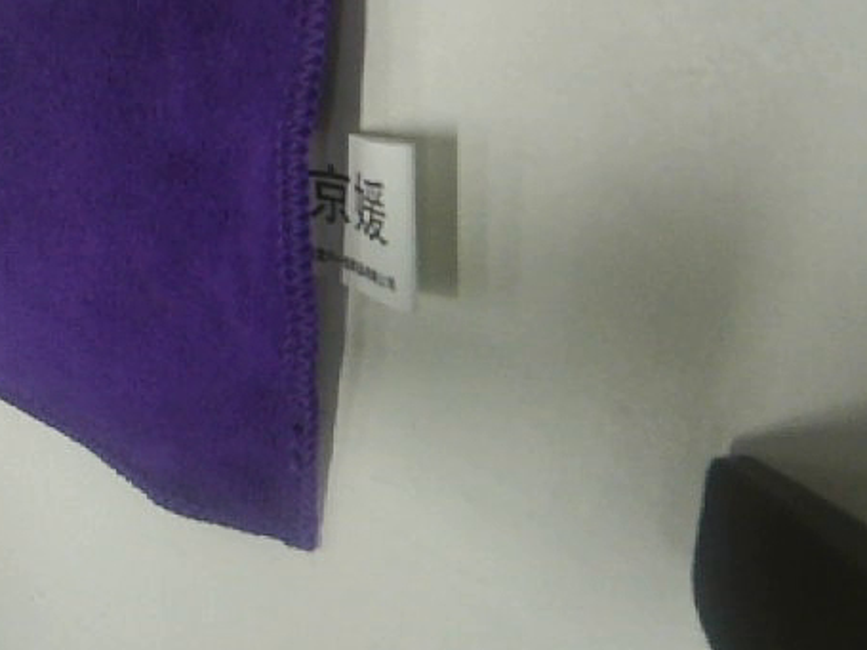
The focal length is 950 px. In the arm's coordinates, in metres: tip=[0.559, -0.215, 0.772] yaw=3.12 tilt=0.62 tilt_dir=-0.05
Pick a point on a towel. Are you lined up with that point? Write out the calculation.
Towel: at (23, 79)
Where the gripper would land if lowered straight down: (442, 445)
Gap right in the picture ≈ -0.085 m
Gap up in the picture ≈ 0.046 m
Picture right, in the arm's axes = (cos(yaw), sin(yaw)) = (cos(3.12), sin(3.12)) = (-1.000, 0.022)
Picture up, in the arm's axes = (-sin(yaw), cos(yaw)) = (-0.022, -1.000)
Move = gap right × picture right + gap up × picture up = -0.085 × (-1.000, 0.022) + 0.046 × (-0.022, -1.000) = (0.084, -0.048) m
Goal = tip + move = (0.559, -0.215) + (0.084, -0.048) = (0.643, -0.263) m
Length of the move = √(0.084² + (-0.048)²) = 0.097 m
Lined up (within 0.02 m)? 0.097 ≥ 0.02, so no
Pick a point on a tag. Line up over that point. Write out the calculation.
Tag: at (366, 203)
Where the gripper would land if lowered straight down: (442, 445)
Gap right in the picture ≈ -0.013 m
Gap up in the picture ≈ 0.036 m
Picture right, in the arm's axes = (cos(yaw), sin(yaw)) = (cos(3.12), sin(3.12)) = (-1.000, 0.022)
Picture up, in the arm's axes = (-sin(yaw), cos(yaw)) = (-0.022, -1.000)
Move = gap right × picture right + gap up × picture up = -0.013 × (-1.000, 0.022) + 0.036 × (-0.022, -1.000) = (0.012, -0.036) m
Goal = tip + move = (0.559, -0.215) + (0.012, -0.036) = (0.571, -0.251) m
Length of the move = √(0.012² + (-0.036)²) = 0.038 m
Lined up before the move (within 0.02 m)? 0.038 ≥ 0.02, so no
